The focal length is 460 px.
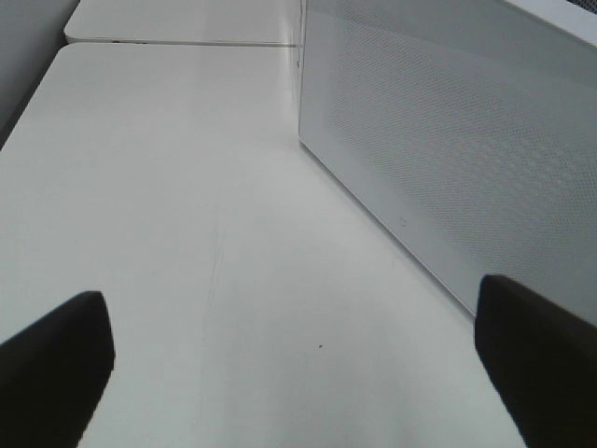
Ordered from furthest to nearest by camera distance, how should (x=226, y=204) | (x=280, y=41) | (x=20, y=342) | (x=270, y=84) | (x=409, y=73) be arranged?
(x=280, y=41)
(x=270, y=84)
(x=226, y=204)
(x=409, y=73)
(x=20, y=342)

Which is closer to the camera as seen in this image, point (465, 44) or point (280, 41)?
point (465, 44)

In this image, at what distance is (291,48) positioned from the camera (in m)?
0.695

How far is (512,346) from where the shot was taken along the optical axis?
10.5 centimetres

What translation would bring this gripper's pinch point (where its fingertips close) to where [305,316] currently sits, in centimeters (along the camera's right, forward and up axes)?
(0.8, 28.0, -6.7)

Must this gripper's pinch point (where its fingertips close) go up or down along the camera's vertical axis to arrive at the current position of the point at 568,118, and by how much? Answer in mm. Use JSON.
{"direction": "up", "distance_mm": 79}

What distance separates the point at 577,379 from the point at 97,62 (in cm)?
69.9

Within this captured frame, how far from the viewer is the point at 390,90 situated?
0.372 meters

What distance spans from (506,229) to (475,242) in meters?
0.036

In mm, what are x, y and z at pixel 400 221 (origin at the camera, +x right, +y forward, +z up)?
(98, 436, -17)

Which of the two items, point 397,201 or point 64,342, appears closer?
point 64,342

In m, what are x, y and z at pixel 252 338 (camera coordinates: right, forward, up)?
(-0.037, 0.387, -0.113)

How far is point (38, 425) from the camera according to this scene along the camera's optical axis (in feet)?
0.292

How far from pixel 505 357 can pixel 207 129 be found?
500 mm

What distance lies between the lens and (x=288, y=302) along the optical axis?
16.13 inches

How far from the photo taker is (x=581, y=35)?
9.27 inches

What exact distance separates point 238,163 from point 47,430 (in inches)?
17.47

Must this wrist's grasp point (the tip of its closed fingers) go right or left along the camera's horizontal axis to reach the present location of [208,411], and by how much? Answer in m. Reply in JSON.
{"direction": "left", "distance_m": 0.066}

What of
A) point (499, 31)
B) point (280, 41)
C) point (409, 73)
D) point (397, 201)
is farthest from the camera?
point (280, 41)

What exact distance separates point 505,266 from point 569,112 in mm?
129

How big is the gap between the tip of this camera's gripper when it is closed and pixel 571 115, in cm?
21.7

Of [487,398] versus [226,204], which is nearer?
[487,398]

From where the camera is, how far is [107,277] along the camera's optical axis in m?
0.421

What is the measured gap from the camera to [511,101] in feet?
0.929

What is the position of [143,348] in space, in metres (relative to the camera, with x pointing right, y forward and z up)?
(-0.125, 0.378, -0.118)

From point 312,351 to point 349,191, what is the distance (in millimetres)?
187

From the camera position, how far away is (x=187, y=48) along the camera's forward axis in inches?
26.96
